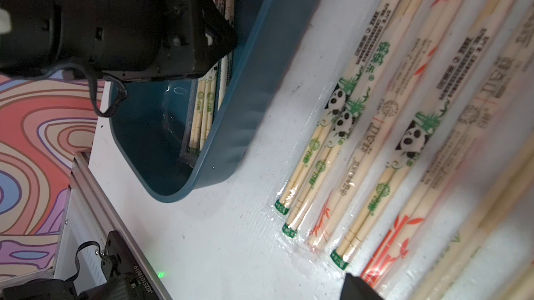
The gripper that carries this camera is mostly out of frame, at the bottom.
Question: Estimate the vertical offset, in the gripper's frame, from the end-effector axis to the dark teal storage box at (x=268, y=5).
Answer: Roughly 8.8 cm up.

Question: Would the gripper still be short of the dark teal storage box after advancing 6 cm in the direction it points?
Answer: yes

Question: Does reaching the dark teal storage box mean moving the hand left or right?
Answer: Right, no doubt.

